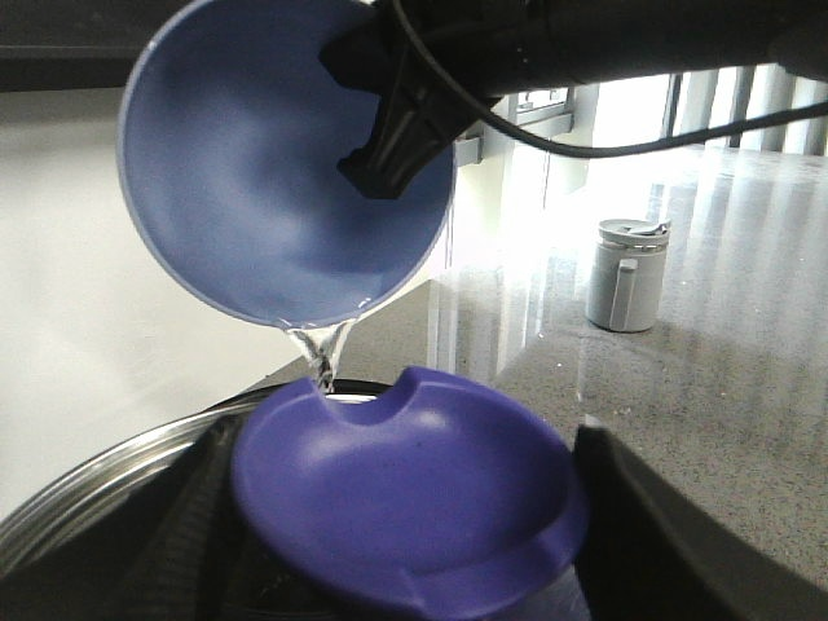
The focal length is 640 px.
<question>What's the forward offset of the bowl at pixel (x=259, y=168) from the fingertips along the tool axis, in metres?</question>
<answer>0.209 metres.</answer>
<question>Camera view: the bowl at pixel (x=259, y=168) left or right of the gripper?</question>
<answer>Left.</answer>
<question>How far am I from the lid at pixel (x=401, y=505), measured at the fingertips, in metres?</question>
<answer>0.007 metres.</answer>
